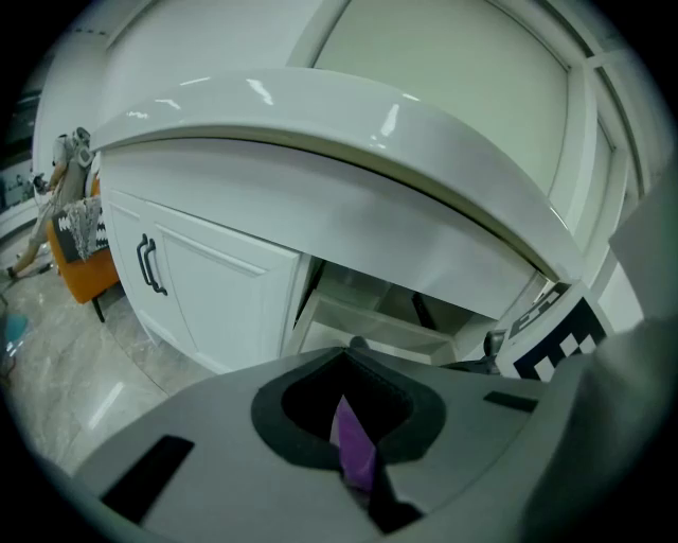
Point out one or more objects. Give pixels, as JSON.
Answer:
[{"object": "black handle", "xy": [150, 266]}]

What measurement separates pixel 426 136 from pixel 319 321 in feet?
0.844

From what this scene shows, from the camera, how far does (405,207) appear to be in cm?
12.6

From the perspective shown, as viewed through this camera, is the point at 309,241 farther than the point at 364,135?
Yes

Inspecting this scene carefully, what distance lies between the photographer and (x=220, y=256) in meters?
0.171

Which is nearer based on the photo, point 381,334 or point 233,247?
point 233,247

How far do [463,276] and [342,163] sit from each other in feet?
0.534

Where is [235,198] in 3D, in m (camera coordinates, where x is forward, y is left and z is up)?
(0.137, 0.107, 0.072)

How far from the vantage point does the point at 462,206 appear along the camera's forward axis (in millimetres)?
104

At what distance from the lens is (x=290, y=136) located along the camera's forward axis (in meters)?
0.088

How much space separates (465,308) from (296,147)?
250 millimetres

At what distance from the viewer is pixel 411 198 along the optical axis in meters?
0.122

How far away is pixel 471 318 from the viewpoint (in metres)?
0.221

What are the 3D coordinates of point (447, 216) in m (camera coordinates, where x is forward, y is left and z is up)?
(0.124, -0.095, 0.047)

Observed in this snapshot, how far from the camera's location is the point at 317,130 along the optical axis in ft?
0.256

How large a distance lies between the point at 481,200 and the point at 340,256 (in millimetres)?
125

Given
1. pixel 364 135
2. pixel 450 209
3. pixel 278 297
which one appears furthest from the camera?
pixel 278 297

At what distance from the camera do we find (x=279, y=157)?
4.59 inches
